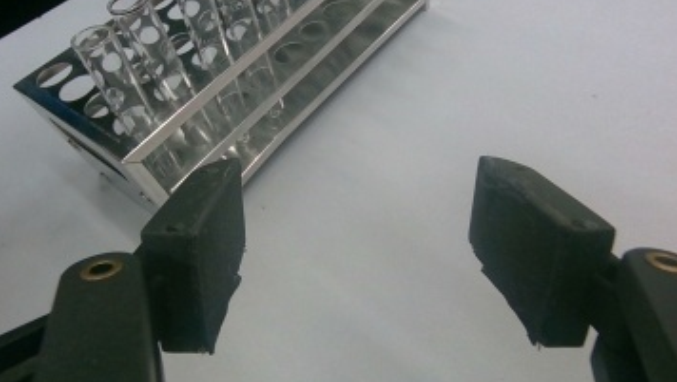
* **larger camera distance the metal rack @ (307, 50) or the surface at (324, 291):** the metal rack @ (307, 50)
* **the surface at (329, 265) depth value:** 20.2 centimeters
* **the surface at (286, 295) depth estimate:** 19.6 centimeters
